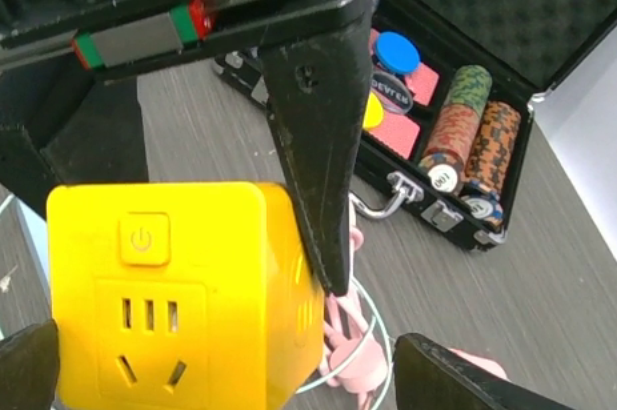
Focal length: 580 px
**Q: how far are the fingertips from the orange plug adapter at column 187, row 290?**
My estimate: 2.5 centimeters.

